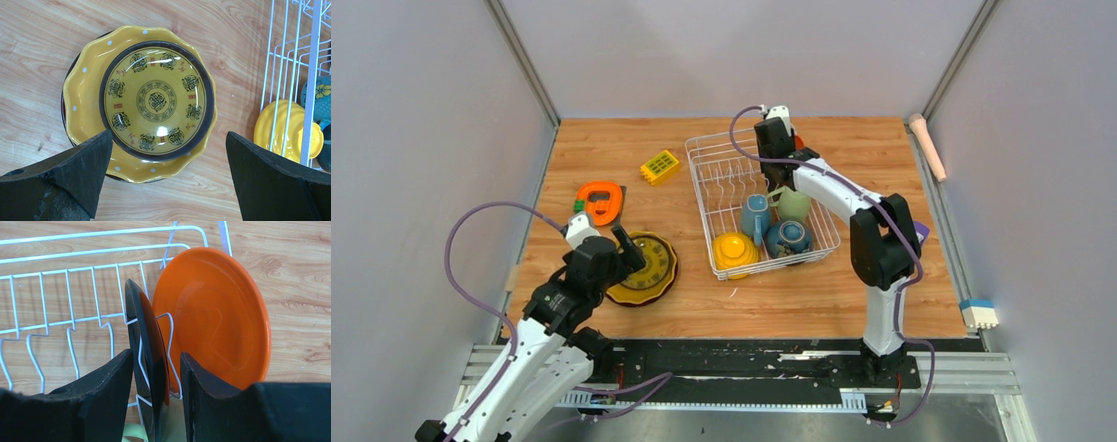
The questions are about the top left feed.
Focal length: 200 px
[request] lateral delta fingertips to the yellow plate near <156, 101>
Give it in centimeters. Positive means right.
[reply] -1.8
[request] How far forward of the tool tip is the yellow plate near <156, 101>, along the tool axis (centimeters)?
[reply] 9.4
